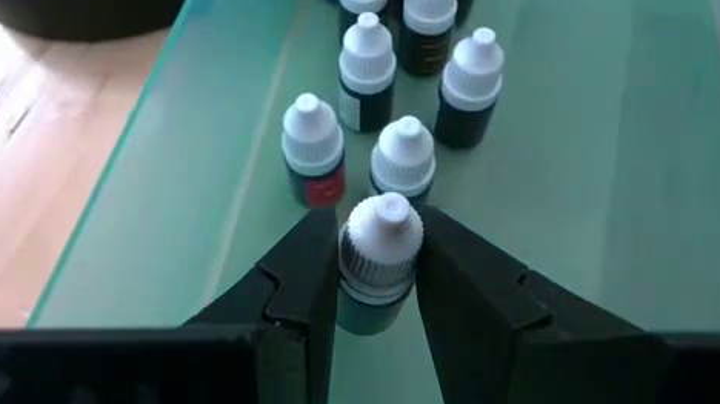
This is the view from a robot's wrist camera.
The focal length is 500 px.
Prompt: How should the TCP move, along its own three axes, to reach the white-capped bottle at pixel (422,43)? Measure in meters. Number only. Count left and up and forward as positive.
Response: (-0.019, 0.029, 0.081)

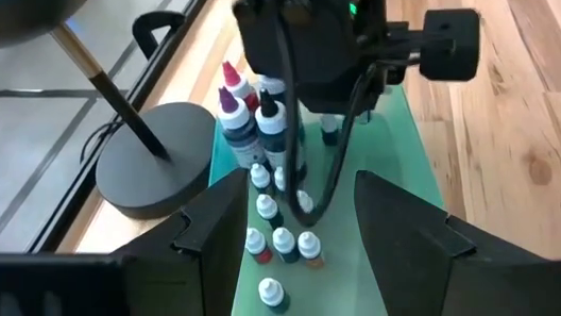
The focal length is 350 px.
Prompt: How should the TCP move, along its own three axes, to reach the translucent green tray at pixel (334,289)? Measure in meters. Number only. Positive means left and up and forward.
Response: (-0.037, -0.168, 0.125)

